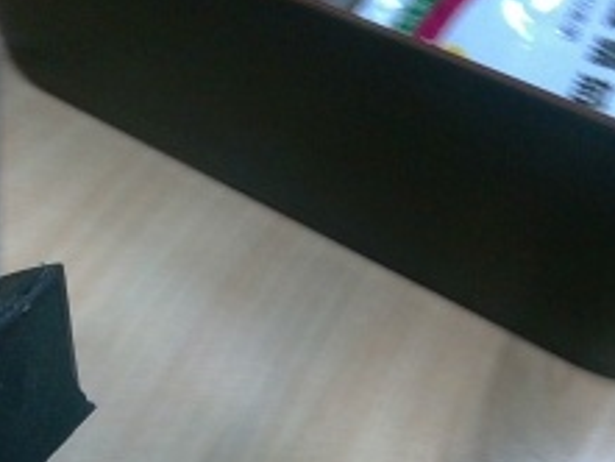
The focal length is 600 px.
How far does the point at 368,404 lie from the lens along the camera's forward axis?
130 mm

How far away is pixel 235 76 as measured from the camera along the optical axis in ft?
0.442

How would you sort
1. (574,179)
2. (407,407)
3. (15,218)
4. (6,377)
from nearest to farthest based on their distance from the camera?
1. (6,377)
2. (574,179)
3. (407,407)
4. (15,218)

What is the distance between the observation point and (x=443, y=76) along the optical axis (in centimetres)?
10.6

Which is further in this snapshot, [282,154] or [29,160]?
[29,160]

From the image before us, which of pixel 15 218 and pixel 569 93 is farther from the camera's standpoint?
pixel 15 218

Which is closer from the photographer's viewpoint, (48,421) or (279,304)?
(48,421)

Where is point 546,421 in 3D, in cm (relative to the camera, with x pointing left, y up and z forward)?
(-5.3, -4.2, 13.0)

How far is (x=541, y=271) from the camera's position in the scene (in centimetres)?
12.2

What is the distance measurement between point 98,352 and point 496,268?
90 millimetres

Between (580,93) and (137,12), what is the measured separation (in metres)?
0.096

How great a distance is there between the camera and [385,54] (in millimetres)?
109

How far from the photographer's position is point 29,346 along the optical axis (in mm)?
71

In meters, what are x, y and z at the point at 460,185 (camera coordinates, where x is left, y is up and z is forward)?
(-0.030, 0.009, 0.119)

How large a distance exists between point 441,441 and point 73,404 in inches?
3.07

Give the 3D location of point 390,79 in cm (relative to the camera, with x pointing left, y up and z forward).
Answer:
(-1.5, 2.8, 11.2)

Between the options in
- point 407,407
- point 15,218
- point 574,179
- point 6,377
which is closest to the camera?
point 6,377

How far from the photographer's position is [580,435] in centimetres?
12.8

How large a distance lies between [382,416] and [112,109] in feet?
0.365

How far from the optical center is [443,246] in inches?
5.26

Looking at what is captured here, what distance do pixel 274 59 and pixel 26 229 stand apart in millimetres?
80

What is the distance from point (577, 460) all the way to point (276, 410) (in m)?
0.065

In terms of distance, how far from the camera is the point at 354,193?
0.139 m
